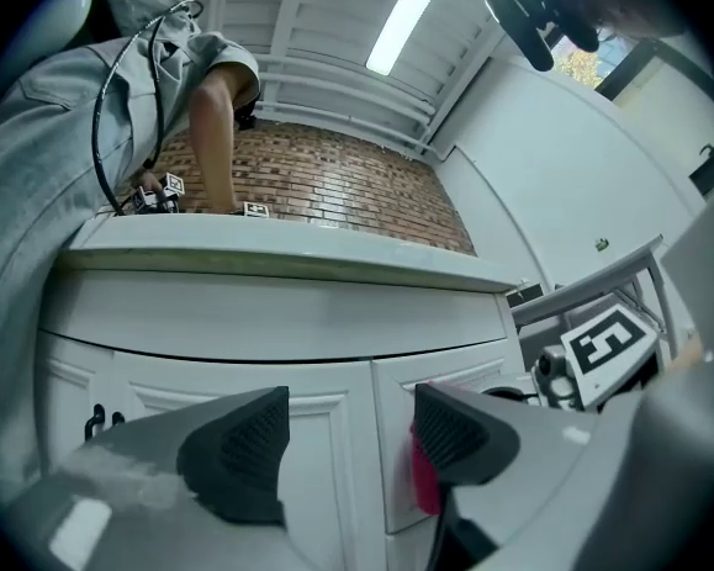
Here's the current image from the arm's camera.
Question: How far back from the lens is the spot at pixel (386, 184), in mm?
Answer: 1222 mm

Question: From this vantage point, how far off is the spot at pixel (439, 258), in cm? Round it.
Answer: 25 cm

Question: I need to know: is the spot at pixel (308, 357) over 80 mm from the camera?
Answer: yes

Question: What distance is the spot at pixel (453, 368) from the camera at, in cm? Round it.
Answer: 23 cm

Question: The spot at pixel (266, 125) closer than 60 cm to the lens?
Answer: no

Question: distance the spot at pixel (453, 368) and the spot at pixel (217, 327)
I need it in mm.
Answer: 288 mm

